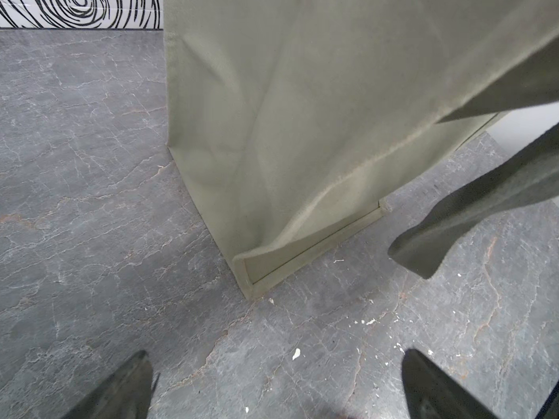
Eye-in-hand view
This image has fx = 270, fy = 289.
depth at the tabletop @ (21,174): 0.275 metres.
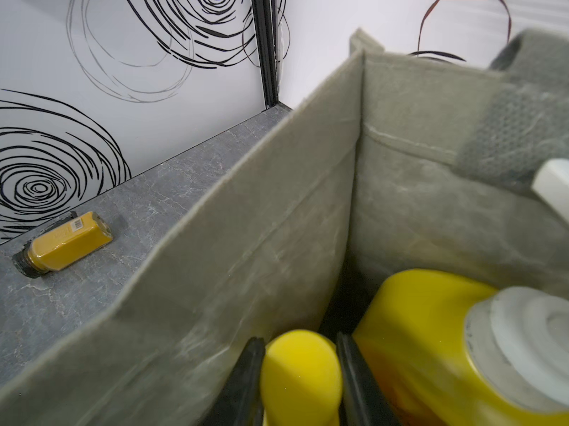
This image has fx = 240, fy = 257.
depth at the small bottle @ (300,372): 0.073 metres.
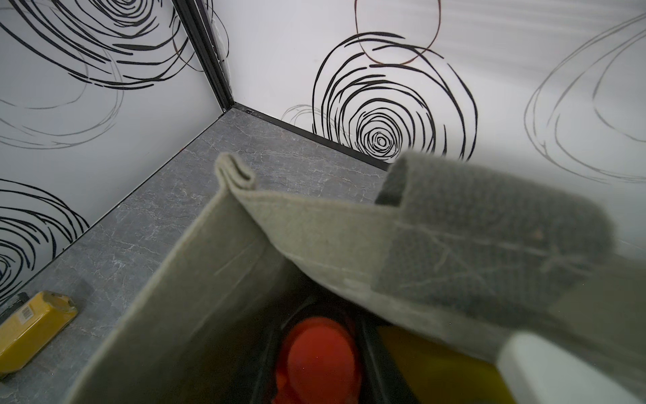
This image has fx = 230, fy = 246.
depth at the red bottle @ (315,364): 0.066 metres.
